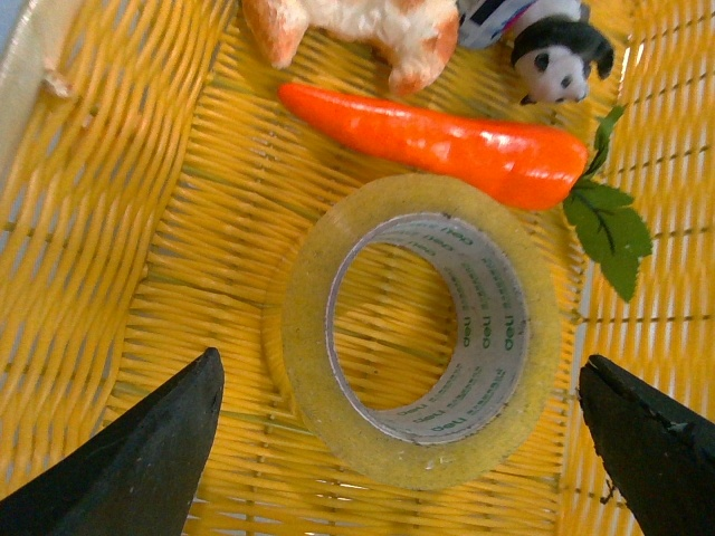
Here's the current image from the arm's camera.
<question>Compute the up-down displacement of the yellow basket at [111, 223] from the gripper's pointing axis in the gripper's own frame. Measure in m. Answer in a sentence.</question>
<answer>To bring the jaws onto the yellow basket at [111, 223] vertically in the wrist view, the gripper should travel 0.01m up.</answer>
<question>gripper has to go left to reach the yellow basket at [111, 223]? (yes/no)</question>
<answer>Yes</answer>
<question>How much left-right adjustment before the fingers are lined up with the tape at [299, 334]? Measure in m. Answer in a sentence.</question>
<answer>The TCP must translate sideways to align with the tape at [299, 334], by 0.03m to the left.</answer>
